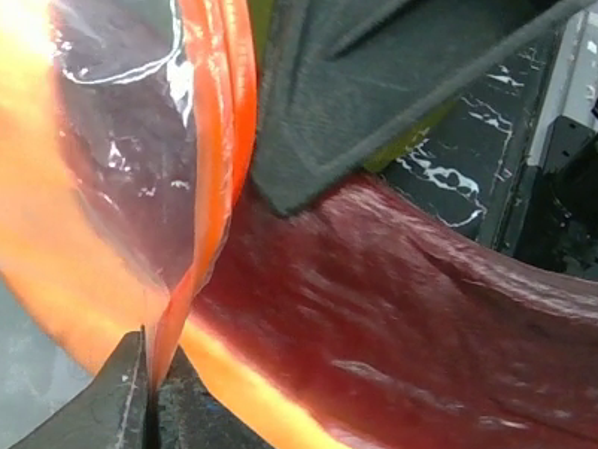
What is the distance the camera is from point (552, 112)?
64.6 cm

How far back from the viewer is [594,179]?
1.718 feet

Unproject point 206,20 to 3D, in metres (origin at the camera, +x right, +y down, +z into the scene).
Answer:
(-0.019, -0.041, 0.131)

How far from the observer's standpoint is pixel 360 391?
16.0 centimetres

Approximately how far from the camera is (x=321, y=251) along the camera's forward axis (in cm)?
15.4

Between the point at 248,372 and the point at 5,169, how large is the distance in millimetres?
75

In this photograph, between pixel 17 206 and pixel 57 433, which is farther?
pixel 17 206

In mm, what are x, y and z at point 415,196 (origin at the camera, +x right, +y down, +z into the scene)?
(84, -20, 518)

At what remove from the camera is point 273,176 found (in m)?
0.144

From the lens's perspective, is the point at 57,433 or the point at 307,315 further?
the point at 307,315

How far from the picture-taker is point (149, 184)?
13.5 centimetres

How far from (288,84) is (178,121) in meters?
0.027

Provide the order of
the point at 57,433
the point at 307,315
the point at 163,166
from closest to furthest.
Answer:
the point at 57,433, the point at 163,166, the point at 307,315

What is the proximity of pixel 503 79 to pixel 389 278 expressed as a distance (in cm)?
53.8

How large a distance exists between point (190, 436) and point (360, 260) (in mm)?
79

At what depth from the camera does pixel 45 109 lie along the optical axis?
0.139 metres

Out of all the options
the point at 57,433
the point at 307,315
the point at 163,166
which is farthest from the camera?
the point at 307,315

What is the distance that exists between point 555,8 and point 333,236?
0.213 ft

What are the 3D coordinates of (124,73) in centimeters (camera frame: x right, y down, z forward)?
(-3.8, -3.3, 13.7)

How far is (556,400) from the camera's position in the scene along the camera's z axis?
0.168m

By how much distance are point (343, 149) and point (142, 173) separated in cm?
4.4

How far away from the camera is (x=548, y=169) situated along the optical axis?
577 millimetres
